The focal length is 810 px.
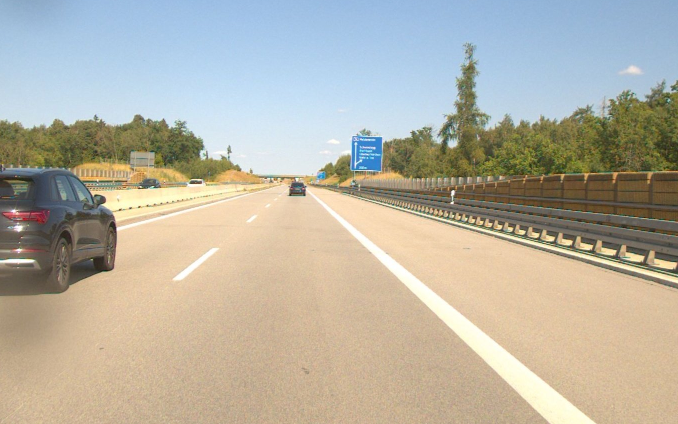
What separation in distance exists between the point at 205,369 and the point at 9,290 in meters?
3.18

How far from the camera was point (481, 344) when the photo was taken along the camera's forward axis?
779 centimetres

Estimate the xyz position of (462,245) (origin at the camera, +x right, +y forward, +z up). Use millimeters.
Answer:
(2986, 19694, -765)

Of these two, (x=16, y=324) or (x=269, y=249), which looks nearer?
(x=16, y=324)

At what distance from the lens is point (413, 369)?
22.0 feet

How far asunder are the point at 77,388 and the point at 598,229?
13951mm

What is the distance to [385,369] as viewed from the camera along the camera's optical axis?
6.70m

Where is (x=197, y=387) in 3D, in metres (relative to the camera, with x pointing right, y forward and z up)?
(-1.04, 5.96, -1.23)

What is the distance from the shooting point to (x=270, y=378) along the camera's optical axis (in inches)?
247

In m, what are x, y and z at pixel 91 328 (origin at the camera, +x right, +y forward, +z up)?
(-2.51, 8.17, -1.13)

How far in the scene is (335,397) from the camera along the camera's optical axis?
5786mm

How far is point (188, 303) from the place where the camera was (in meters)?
10.0

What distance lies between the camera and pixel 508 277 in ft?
43.2

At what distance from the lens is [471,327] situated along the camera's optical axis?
8.64 meters

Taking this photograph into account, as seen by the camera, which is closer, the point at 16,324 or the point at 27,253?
the point at 16,324

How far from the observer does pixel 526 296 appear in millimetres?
11065

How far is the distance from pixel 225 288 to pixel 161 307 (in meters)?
1.80

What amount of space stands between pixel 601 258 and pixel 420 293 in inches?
252

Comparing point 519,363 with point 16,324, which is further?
point 16,324

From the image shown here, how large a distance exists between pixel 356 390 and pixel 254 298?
4826 mm

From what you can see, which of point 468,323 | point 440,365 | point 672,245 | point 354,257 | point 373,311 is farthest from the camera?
point 354,257

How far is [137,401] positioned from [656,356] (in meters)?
4.54

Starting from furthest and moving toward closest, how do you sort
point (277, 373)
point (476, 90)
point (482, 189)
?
point (476, 90) > point (482, 189) > point (277, 373)
